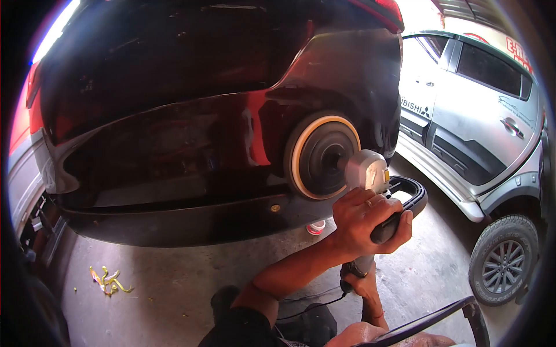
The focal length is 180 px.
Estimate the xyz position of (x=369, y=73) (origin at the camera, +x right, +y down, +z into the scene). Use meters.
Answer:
(0.220, -0.261, 0.351)

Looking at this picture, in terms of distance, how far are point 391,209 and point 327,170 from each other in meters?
0.19

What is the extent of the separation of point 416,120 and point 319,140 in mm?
1625

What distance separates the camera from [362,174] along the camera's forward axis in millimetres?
240

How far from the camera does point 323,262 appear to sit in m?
0.25

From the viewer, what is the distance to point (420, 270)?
0.89m

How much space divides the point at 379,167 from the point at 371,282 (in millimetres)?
274

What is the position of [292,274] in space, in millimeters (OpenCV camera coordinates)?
(18, 172, 282)

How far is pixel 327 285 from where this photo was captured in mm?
877

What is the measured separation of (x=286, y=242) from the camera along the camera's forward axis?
3.622 feet

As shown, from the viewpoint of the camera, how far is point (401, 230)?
167 mm

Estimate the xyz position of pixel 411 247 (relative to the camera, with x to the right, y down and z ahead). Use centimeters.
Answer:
(105.4, 57.6, 108.2)

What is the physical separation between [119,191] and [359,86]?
1.60m

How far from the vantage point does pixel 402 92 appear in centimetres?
141.2

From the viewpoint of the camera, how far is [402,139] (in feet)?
5.38

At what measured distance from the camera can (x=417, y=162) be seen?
1478 millimetres
